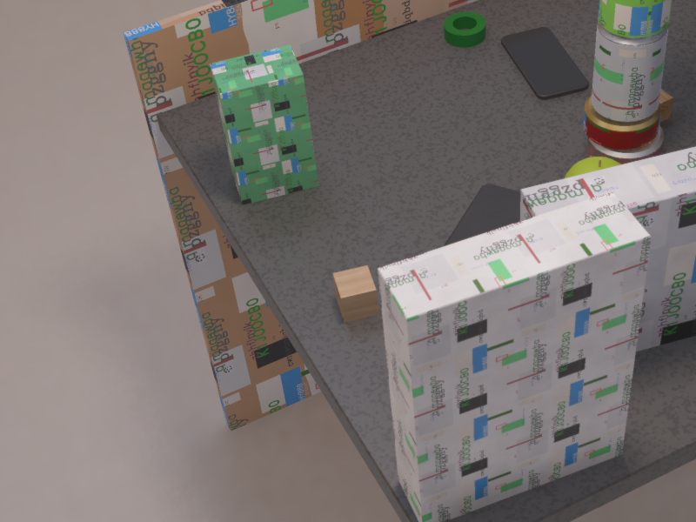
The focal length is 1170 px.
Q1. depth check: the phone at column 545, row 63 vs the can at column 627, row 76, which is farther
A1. The phone.

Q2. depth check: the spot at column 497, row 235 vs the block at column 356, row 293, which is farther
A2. The block at column 356, row 293.

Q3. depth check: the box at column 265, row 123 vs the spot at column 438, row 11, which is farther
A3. The spot at column 438, row 11.

